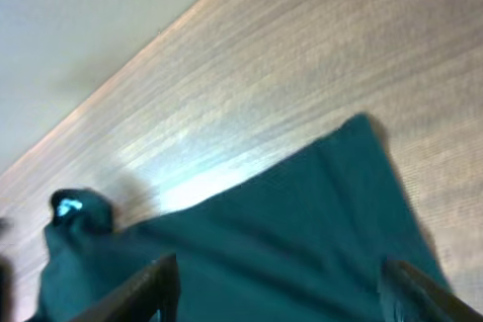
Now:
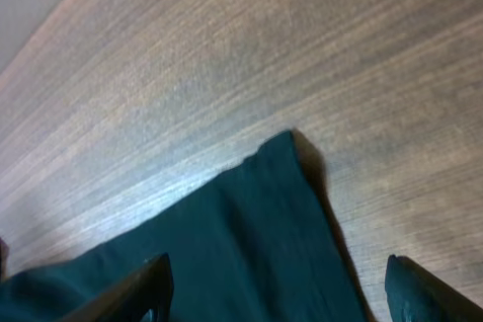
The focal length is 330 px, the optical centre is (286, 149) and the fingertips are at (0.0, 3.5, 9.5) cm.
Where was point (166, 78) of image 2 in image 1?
[267, 81]
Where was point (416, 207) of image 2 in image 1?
[446, 155]
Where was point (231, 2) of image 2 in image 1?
[319, 32]
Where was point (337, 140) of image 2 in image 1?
[395, 118]
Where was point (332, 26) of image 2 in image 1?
[392, 50]
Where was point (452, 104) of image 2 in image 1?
[466, 95]
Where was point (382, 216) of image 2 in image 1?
[424, 162]
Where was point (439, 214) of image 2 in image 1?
[460, 157]
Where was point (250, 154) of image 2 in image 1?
[336, 128]
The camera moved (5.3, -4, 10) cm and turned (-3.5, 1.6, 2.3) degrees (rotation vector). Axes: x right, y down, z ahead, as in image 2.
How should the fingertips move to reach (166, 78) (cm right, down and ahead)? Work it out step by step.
In image 1: (267, 81)
Lens distortion: small
Without the rotation = (267, 81) rotated by (3.5, -1.6, -2.3) degrees = (254, 61)
Parallax in x = 254 - 166 = 88 px
Pixels from centre = 254 - 286 = -32 px
Depth = (focal length × move right - pixels from centre × move ahead) / parallax = (330 × 5.3 - (-32) × 10) / 88 = (1749 - (-320)) / 88 = 2069 / 88 = 23.5 cm
Right of the camera = (x - centre x) × depth / focal length = (166 - 286) × 23.5 / 330 = -8.5 cm
Down from the camera = (y - centre y) × depth / focal length = (78 - 149) × 23.5 / 330 = -5.1 cm
Offset = (right, down, depth) - fingertips = (-8.5, -5.1, 23.5) - (0.0, 3.5, 9.5) = (-8.5, -8.6, 14.0) cm
Would the fingertips close on that exact spot? no
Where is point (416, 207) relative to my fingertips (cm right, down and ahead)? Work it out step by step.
In image 1: (446, 155)
Lens distortion: small
Without the rotation = (446, 155) rotated by (3.5, -1.6, -2.3) degrees = (435, 129)
Parallax in y = 129 - 207 = -78 px
Pixels from centre = 129 - 149 = -20 px
Depth = (focal length × move down - pixels from centre × move ahead) / parallax = (330 × (-4) - (-20) × 10) / (-78) = (-1320 - (-200)) / (-78) = -1120 / (-78) = 14.4 cm
Right of the camera = (x - centre x) × depth / focal length = (416 - 286) × 14.4 / 330 = 5.7 cm
Down from the camera = (y - centre y) × depth / focal length = (207 - 149) × 14.4 / 330 = 2.5 cm
Offset = (right, down, depth) - fingertips = (5.7, 2.5, 14.4) - (0.0, 3.5, 9.5) = (5.7, -1.0, 4.9) cm
Would the fingertips close on that exact spot? no
